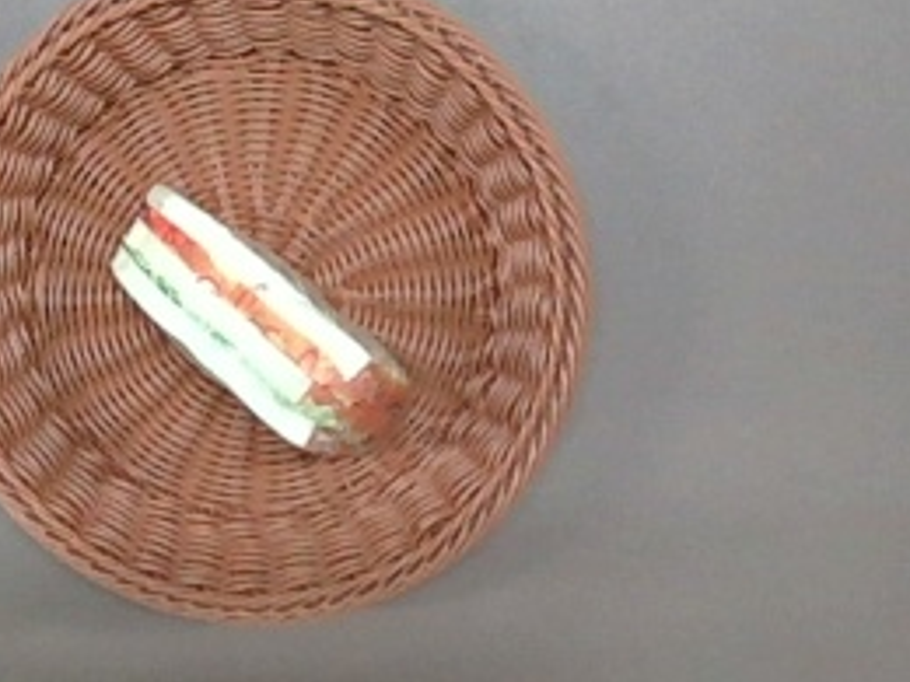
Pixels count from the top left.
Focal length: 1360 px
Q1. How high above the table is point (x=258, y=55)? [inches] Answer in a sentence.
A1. Relative to the table, the height of point (x=258, y=55) is 0.6 in.

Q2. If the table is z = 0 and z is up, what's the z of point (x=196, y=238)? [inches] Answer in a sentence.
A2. Measured up from the table, point (x=196, y=238) is at 2.4 in.

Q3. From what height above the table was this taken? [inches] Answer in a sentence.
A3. The lens's height over the table is 25.6 in.

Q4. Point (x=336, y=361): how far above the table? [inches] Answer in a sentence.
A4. Relative to the table, the height of point (x=336, y=361) is 4.7 in.

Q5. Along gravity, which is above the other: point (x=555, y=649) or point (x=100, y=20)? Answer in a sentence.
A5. The one that's higher is point (x=100, y=20).

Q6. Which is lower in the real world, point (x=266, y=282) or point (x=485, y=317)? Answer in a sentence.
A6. Of point (x=266, y=282) and point (x=485, y=317), point (x=485, y=317) is lower.

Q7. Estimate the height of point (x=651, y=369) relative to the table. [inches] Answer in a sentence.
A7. Measured up from the table, point (x=651, y=369) is at 0.0 in.

